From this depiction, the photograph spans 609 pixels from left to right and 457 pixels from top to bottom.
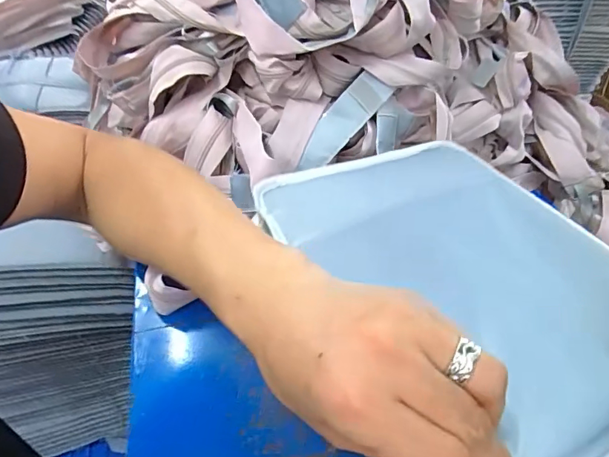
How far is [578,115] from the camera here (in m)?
0.597

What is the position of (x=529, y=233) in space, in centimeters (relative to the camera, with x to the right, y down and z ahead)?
(16.7, 0.4, 31.0)

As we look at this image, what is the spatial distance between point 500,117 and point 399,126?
0.147 meters

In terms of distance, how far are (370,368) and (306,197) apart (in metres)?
0.210

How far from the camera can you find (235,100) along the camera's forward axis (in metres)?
0.484

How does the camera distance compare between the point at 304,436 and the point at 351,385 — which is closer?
the point at 351,385

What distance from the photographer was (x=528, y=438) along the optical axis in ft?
0.736

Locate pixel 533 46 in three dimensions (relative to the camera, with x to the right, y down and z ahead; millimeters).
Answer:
(290, -231, 522)

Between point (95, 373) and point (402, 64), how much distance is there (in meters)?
0.679

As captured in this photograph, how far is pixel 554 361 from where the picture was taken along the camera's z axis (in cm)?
25.1

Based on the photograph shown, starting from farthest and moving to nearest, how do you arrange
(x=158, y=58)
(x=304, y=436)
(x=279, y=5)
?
(x=158, y=58), (x=279, y=5), (x=304, y=436)

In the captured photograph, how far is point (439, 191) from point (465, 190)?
0.82 inches

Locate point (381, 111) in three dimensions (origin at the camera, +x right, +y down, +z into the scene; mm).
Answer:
(84, -125, 462)

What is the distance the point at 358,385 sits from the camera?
18.0 centimetres

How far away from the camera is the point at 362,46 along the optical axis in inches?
18.10

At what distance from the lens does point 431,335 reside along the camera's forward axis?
0.635 feet

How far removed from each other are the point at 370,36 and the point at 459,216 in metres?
0.231

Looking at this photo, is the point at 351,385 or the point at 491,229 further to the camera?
the point at 491,229

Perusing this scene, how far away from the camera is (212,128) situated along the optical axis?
0.489 m

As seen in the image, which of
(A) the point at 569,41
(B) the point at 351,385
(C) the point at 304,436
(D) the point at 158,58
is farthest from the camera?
(A) the point at 569,41

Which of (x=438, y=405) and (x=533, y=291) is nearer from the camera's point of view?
(x=438, y=405)

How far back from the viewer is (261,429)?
0.393 meters
